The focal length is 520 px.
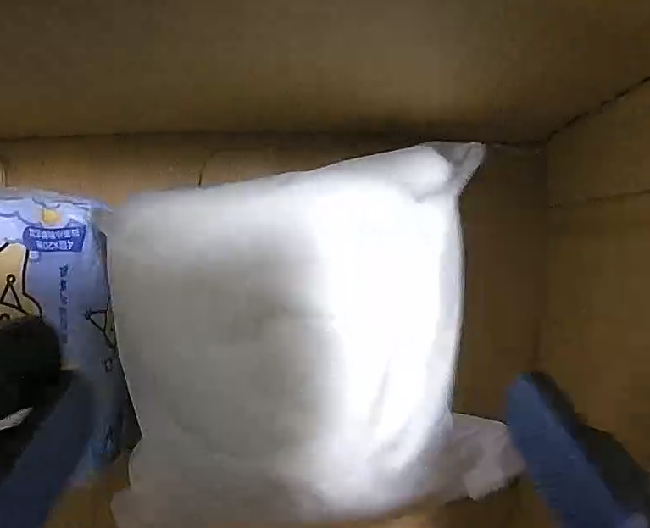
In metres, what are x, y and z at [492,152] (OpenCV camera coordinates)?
(0.054, -0.035, 0.158)

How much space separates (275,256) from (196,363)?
0.031m

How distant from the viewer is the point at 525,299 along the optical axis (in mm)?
160

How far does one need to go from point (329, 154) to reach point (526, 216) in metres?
0.066

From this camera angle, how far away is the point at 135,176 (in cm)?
15.9

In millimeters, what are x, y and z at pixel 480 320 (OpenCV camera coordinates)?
(49, 18, 160)

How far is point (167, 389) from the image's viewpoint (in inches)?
4.62

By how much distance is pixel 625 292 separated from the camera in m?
0.118

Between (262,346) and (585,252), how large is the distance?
0.308ft

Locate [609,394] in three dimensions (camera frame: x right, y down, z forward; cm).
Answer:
(7.6, 3.6, 12.2)

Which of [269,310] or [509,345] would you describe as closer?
[269,310]

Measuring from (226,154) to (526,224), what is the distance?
0.098 m

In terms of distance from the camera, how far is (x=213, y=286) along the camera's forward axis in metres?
0.114

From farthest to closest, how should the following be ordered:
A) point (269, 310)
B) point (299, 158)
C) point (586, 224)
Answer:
point (299, 158) → point (586, 224) → point (269, 310)

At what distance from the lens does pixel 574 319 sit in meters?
0.143

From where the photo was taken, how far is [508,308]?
160 millimetres

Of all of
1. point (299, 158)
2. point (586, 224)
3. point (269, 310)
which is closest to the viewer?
point (269, 310)

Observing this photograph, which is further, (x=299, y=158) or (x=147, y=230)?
(x=299, y=158)

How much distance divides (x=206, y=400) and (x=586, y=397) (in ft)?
0.340

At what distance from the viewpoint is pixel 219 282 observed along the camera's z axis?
11.4cm

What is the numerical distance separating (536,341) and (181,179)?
0.126 m

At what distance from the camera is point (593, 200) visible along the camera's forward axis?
13.1cm

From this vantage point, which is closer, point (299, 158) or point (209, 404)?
point (209, 404)
